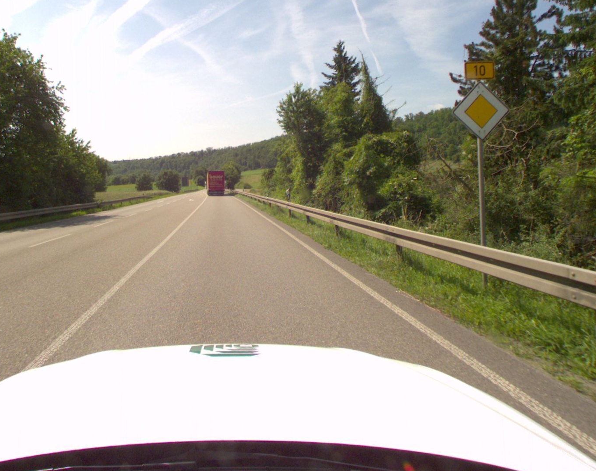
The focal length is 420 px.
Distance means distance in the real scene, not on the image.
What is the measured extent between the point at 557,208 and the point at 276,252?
737 cm

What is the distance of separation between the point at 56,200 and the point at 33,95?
11409 millimetres

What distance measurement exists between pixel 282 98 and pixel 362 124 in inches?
228

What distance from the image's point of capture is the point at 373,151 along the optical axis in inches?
860

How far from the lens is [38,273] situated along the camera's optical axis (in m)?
7.01

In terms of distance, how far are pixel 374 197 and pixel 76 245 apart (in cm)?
1566

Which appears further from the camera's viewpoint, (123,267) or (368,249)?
(368,249)

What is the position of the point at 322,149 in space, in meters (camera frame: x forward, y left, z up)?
(31.49, -1.52, 6.25)

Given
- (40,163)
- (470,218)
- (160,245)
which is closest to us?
(160,245)

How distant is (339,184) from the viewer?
87.3 ft

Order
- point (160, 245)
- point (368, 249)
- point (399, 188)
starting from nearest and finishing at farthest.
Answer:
point (368, 249) < point (160, 245) < point (399, 188)

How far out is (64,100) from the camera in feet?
79.6

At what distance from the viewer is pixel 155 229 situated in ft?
48.8

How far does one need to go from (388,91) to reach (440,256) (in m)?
26.1

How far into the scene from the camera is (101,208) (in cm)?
3228

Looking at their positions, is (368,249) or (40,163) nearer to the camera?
(368,249)

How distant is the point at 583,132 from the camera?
967 centimetres

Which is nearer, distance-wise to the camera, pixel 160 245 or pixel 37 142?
pixel 160 245

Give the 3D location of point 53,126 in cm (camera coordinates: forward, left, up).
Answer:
(2488, 1616, 699)

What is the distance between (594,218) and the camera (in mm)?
10654

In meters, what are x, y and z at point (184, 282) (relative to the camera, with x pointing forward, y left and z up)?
(6.64, 1.85, -0.73)

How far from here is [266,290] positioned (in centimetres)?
627

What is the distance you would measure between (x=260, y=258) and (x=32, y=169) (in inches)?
958
